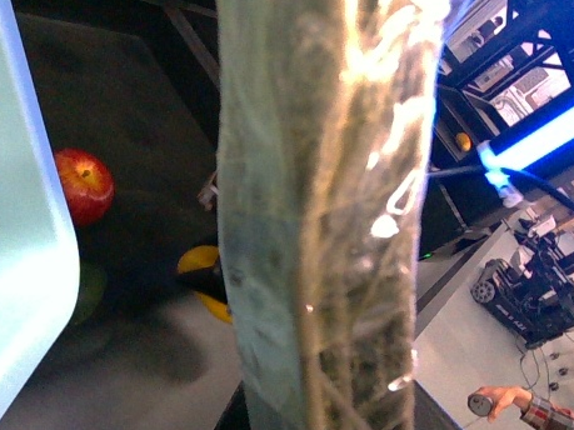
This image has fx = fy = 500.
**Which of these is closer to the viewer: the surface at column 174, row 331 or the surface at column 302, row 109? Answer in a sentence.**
Pretty sure it's the surface at column 302, row 109.

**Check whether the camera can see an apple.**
yes

